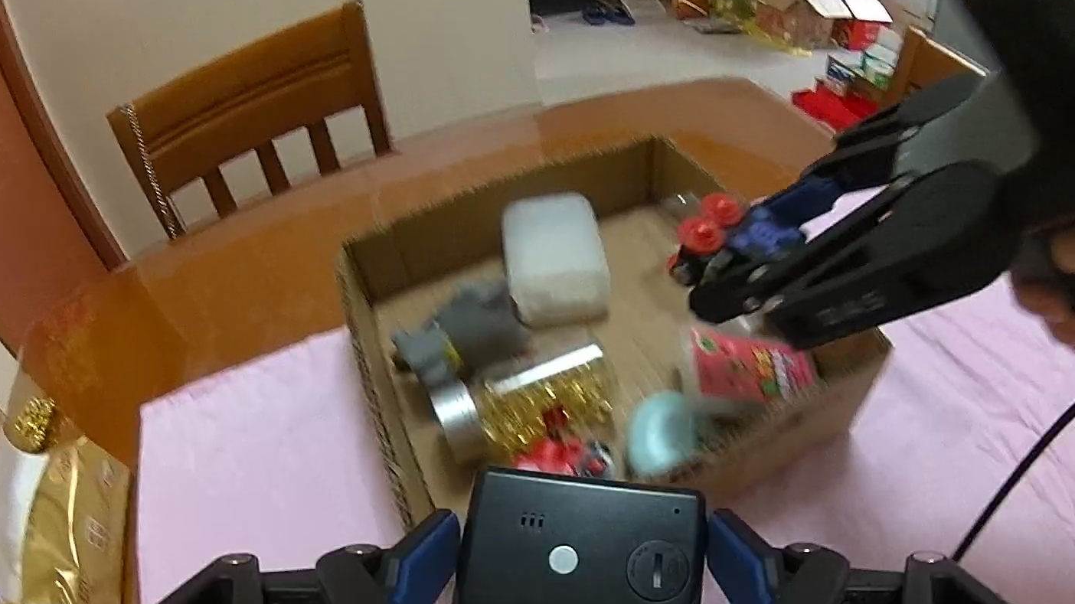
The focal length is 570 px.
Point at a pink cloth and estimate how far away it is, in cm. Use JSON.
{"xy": [261, 459], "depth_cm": 33.0}
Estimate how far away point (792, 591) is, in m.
0.083
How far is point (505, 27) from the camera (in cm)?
178.1
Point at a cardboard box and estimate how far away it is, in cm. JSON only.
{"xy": [401, 269], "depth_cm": 38.5}
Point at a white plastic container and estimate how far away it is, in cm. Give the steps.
Pixel: (550, 235)
Endpoints: (506, 267), (603, 251)
Apparent size = √((603 − 506)² + (267 − 251)²) = 98 px
True size ≈ 6.2 cm
Depth = focal length × true size ÷ apparent size = 570 × 6.2 ÷ 98 = 36.1 cm
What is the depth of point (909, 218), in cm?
13.4
